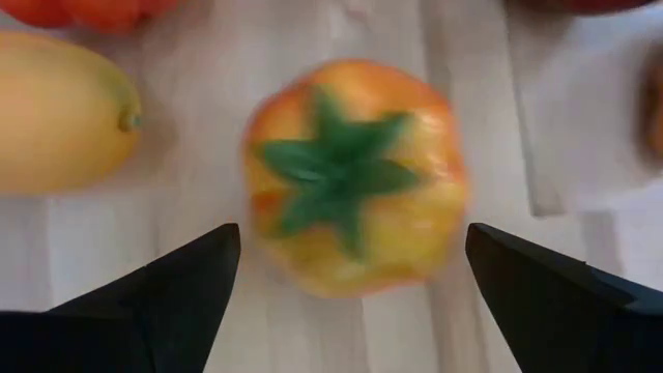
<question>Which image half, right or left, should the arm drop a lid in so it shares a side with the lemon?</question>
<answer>left</answer>
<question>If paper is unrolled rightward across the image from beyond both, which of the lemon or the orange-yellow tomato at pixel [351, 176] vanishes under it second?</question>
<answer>the orange-yellow tomato</answer>
